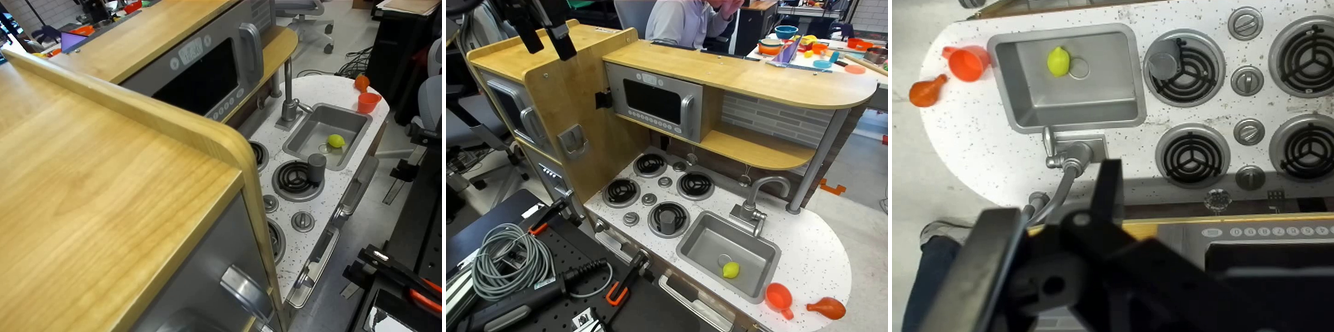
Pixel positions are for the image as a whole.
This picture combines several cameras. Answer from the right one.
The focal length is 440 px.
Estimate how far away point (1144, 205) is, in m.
0.840
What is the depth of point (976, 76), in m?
0.711
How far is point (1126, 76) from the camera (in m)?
0.792
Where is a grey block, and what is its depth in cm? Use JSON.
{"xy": [1162, 62], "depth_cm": 62.6}
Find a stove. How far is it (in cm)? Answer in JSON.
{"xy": [1215, 116], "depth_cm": 74.3}
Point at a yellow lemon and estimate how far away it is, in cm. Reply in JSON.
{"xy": [1058, 62], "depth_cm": 76.5}
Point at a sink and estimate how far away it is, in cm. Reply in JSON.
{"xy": [1103, 81], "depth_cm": 80.1}
